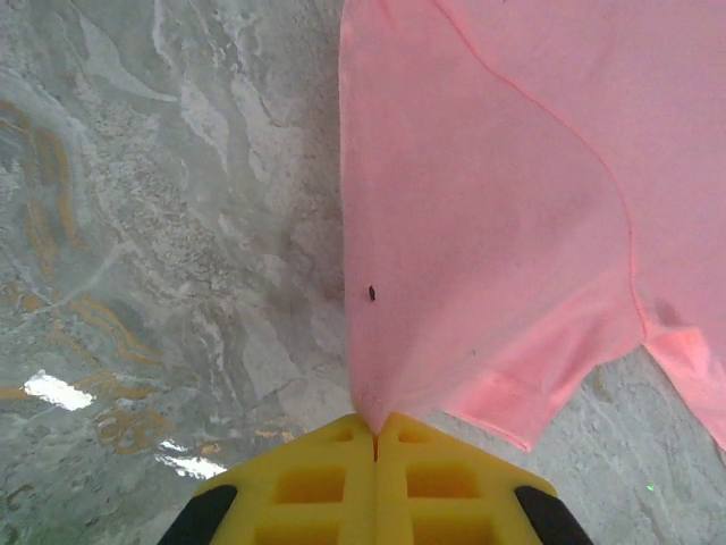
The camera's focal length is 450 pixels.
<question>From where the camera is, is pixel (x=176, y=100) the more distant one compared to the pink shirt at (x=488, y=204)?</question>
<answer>no</answer>
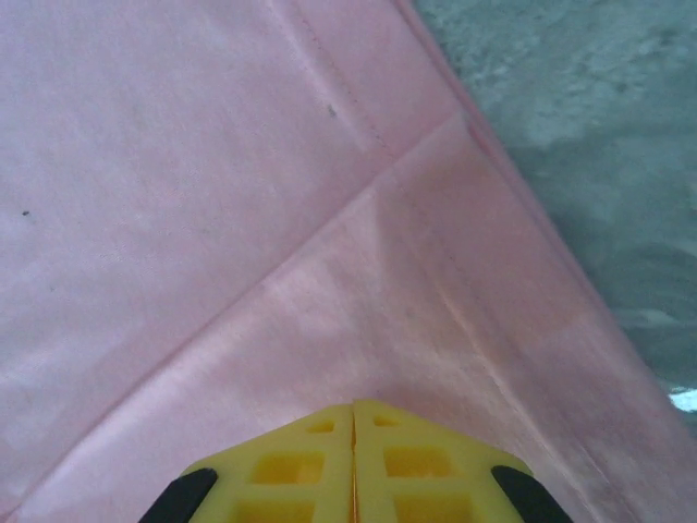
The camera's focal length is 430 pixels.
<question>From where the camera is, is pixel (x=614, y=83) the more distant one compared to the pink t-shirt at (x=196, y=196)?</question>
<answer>no</answer>
